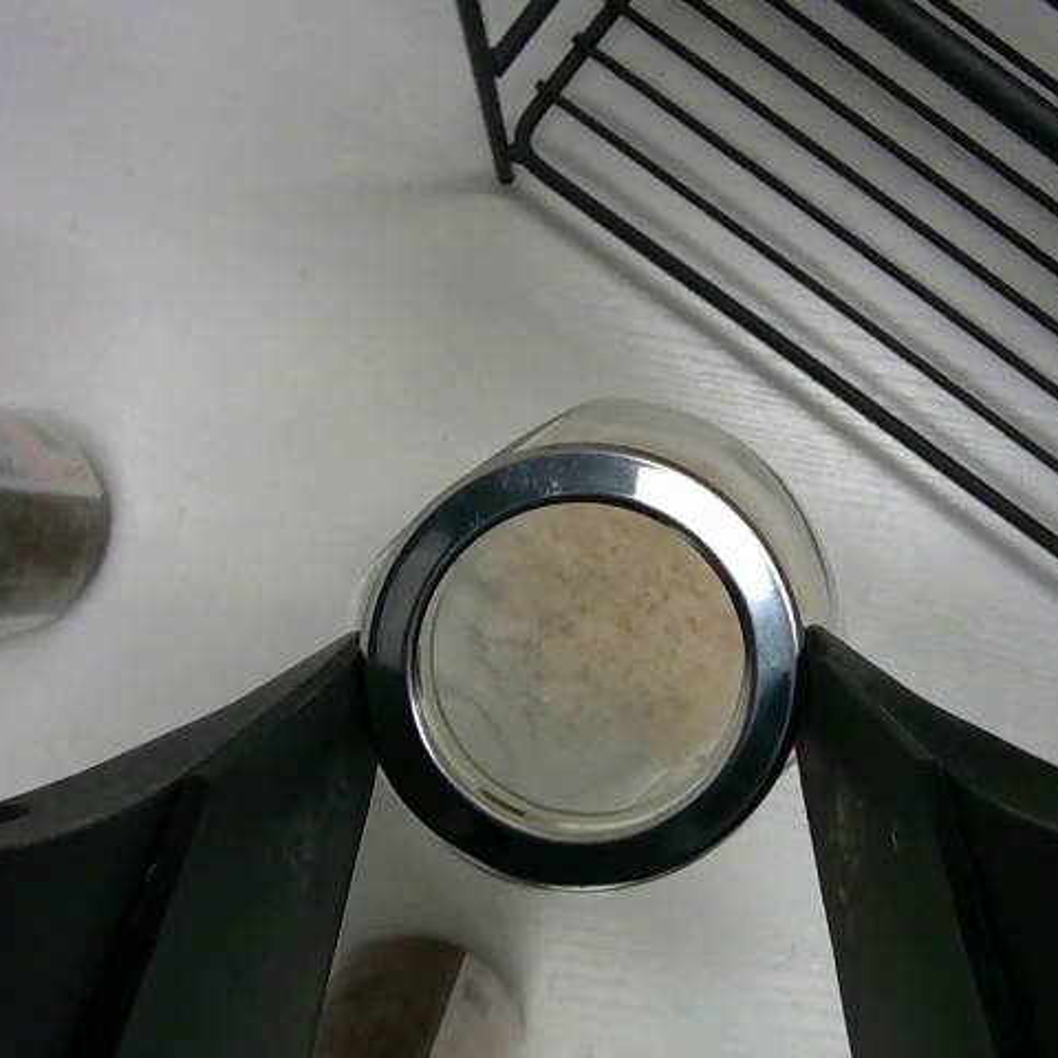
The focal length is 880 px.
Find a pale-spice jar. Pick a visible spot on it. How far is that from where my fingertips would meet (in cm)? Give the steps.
Where the fingertips would meet: at (588, 648), depth ≈ 14.9 cm
Pale-spice jar: at (585, 627), depth ≈ 14.5 cm
Forward = object depth - fingertip depth = 14.5 - 14.9 = -0.4 cm
Right of the fingertips ≈ 0.0 cm
Down from the fingertips ≈ -0.4 cm
Distance = √(forward² + right² + down²) = √((-0.4)² + 0.0² + (-0.4)²) = 0.6 cm
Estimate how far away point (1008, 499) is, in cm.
24.4
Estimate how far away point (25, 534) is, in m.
0.202
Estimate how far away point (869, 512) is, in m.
0.242
